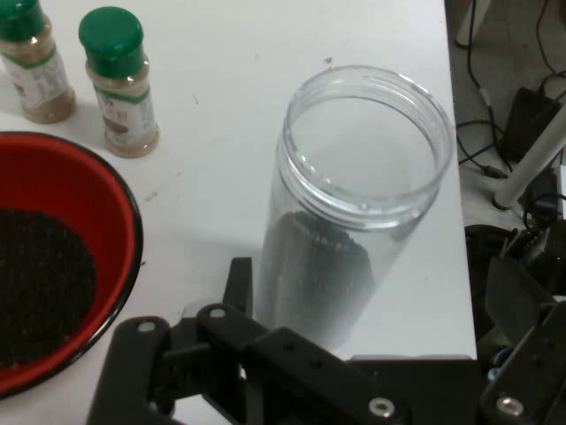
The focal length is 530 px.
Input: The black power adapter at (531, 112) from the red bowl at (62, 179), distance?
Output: 109.0 centimetres.
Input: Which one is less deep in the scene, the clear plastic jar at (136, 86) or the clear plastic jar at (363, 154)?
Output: The clear plastic jar at (363, 154).
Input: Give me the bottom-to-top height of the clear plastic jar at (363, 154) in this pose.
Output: 17.8 centimetres.
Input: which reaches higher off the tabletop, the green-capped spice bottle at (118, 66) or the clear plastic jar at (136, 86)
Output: The green-capped spice bottle.
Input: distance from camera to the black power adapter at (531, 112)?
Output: 116.6 centimetres.
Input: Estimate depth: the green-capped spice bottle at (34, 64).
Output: 34.9 centimetres.
